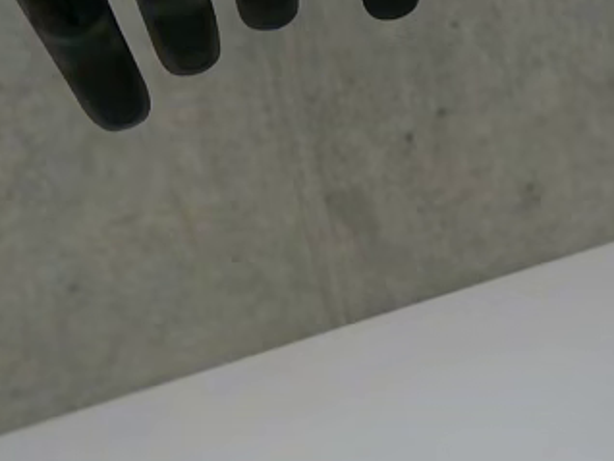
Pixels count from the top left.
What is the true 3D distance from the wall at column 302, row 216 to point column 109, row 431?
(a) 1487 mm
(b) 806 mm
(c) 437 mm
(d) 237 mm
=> d
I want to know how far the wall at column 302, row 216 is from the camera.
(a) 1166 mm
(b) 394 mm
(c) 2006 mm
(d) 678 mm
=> d
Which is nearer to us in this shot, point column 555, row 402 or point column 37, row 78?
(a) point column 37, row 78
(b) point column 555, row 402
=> b
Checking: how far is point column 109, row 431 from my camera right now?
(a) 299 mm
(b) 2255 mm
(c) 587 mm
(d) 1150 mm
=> c
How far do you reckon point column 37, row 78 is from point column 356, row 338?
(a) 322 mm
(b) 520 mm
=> a
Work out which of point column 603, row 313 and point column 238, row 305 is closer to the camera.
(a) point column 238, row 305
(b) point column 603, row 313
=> b
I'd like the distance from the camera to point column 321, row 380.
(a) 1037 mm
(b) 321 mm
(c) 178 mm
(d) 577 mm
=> d
